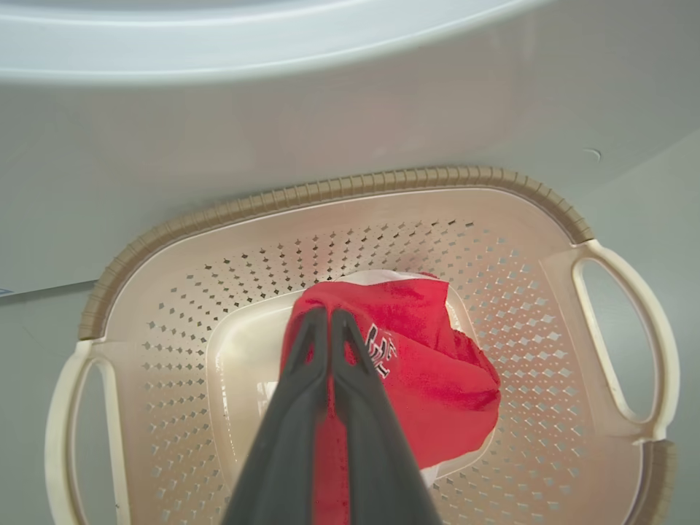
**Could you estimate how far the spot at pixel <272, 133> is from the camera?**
Roughly 14.7 cm.

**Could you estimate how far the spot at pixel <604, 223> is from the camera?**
Roughly 40.2 cm.

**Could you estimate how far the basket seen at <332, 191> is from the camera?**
Roughly 20.3 cm.

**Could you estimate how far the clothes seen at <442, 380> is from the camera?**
Roughly 21.2 cm.

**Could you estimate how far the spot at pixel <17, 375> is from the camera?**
Roughly 26.8 cm.

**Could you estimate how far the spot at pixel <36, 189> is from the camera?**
Roughly 14.0 cm.

